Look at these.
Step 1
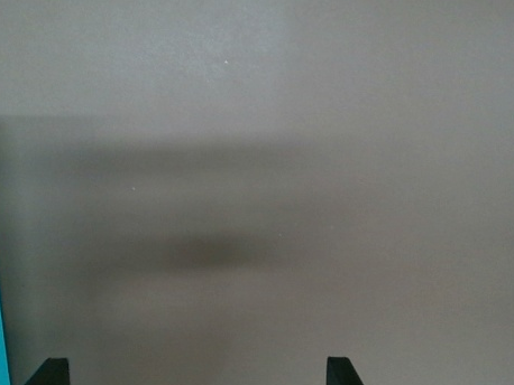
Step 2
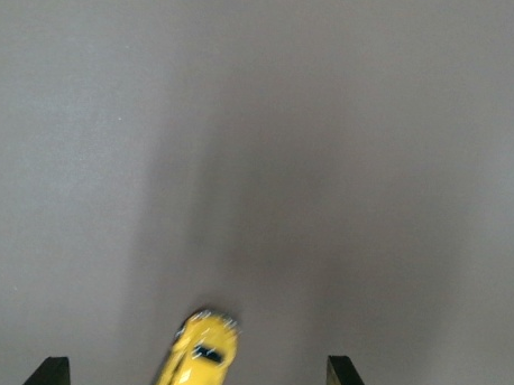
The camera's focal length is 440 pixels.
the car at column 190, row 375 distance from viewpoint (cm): 31.6
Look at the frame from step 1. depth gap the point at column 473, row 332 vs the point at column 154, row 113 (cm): 10.3
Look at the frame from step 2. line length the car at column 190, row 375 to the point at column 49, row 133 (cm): 20.6
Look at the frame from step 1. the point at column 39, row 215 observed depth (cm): 40.2
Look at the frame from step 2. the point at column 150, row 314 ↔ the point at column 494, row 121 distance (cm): 33.4
